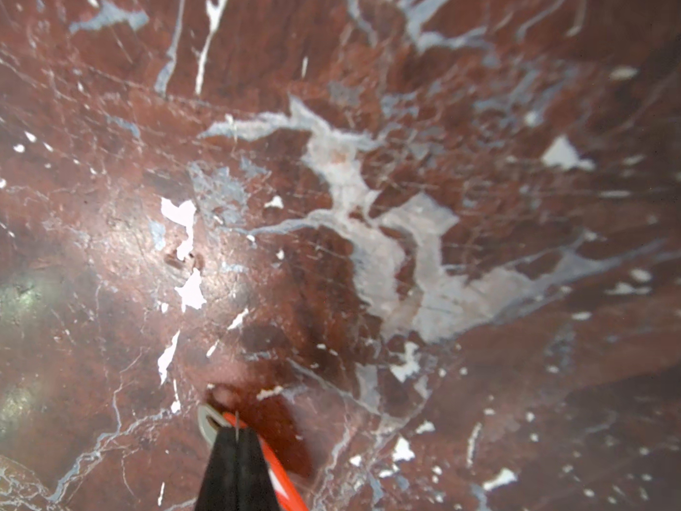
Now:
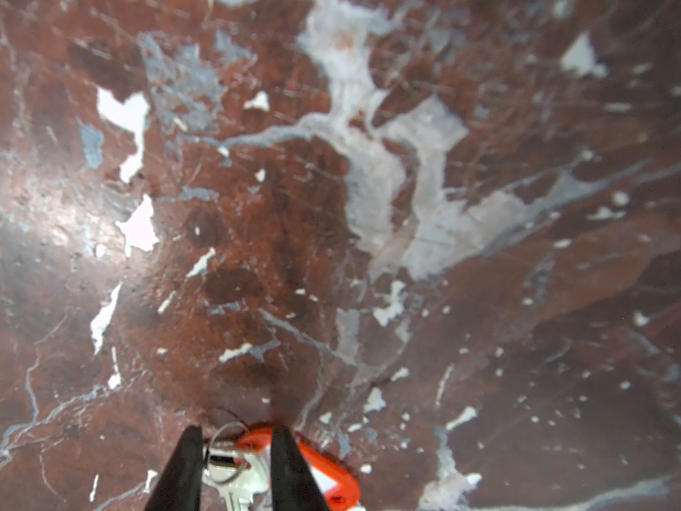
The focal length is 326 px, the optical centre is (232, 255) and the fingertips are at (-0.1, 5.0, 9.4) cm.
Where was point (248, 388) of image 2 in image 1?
[283, 425]
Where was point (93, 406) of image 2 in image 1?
[160, 425]
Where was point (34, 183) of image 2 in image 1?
[121, 260]
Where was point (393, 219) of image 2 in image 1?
[398, 289]
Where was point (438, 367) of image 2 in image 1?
[464, 425]
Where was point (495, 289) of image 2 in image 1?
[513, 355]
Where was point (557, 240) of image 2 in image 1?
[574, 312]
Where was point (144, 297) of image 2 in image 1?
[196, 343]
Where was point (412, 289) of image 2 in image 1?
[426, 351]
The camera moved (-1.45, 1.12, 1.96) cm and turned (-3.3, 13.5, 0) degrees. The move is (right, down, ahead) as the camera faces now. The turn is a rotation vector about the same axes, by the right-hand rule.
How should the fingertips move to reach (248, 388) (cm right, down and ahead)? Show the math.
In image 1: (283, 425)
Lens distortion: small
Corrected for the turn = (283, 425) rotated by (3.3, -13.5, 0) degrees = (205, 400)
Shift in x = 205 - 248 = -43 px
Pixels from centre = 205 - 232 = -27 px
Depth = (focal length · move right - pixels from centre · move ahead) / shift = (326 · (-1.45) - (-27) · 1.96) / (-43) = (-472.7 - (-52.92)) / (-43) = -419.78 / (-43) = 9.8 cm
Right of the camera ≈ 0.5 cm
Down from the camera ≈ 3.7 cm
Offset = (right, down, depth) - fingertips = (0.5, 3.7, 9.8) - (-0.1, 5.0, 9.4) = (0.6, -1.3, 0.4) cm
Between the fingers? maybe
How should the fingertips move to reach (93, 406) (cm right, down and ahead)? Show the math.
In image 1: (160, 425)
Lens distortion: small
Corrected for the turn = (160, 425) rotated by (3.3, -13.5, 0) degrees = (77, 415)
Shift in x = 77 - 93 = -16 px
Pixels from centre = 77 - 232 = -155 px
Depth = (focal length · move right - pixels from centre · move ahead) / shift = (326 · (-1.45) - (-155) · 1.96) / (-16) = (-472.7 - (-303.8)) / (-16) = -168.9 / (-16) = 10.6 cm
Right of the camera ≈ -4.5 cm
Down from the camera ≈ 4.6 cm
Offset = (right, down, depth) - fingertips = (-4.5, 4.6, 10.6) - (-0.1, 5.0, 9.4) = (-4.4, -0.4, 1.2) cm
Between the fingers? maybe
